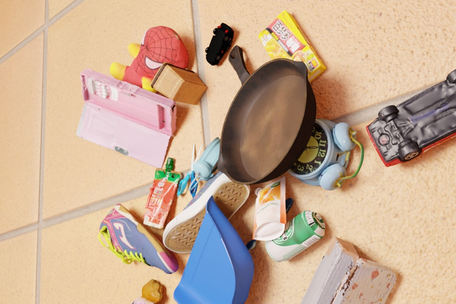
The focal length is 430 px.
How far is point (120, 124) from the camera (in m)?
0.964
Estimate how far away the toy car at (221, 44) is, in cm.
93.2
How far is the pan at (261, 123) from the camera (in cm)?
79.8
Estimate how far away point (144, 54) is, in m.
0.961
